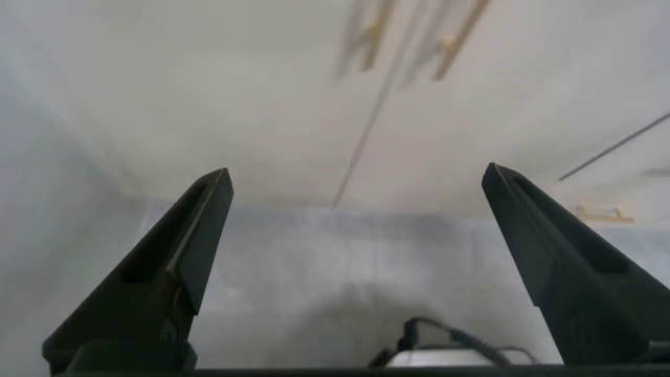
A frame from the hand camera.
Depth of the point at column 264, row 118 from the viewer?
It's about 47.1 cm away.
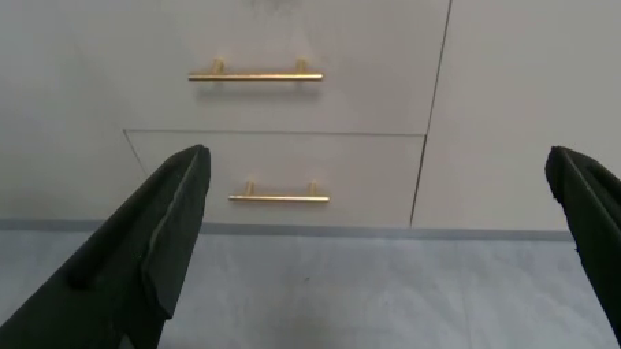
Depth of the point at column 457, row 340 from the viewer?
It's about 67.7 cm away.
